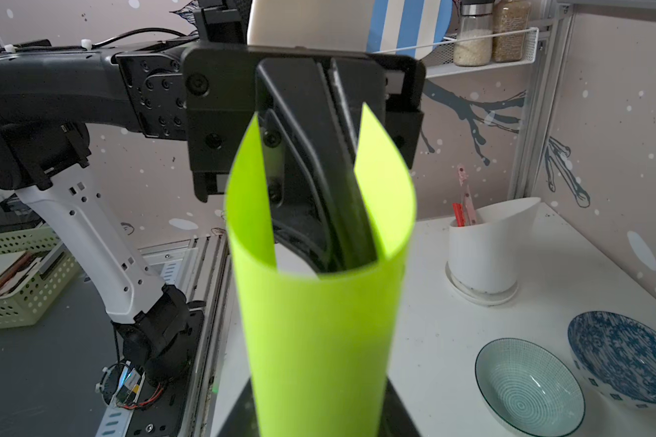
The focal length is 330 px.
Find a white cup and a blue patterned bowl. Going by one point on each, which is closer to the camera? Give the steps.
White cup: at (487, 244), depth ~ 50.1 cm
Blue patterned bowl: at (629, 362), depth ~ 44.5 cm
Compare the depths: 44.5 < 50.1
Closer: blue patterned bowl
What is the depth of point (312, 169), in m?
0.09
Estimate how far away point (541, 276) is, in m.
0.60
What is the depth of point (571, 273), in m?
0.59
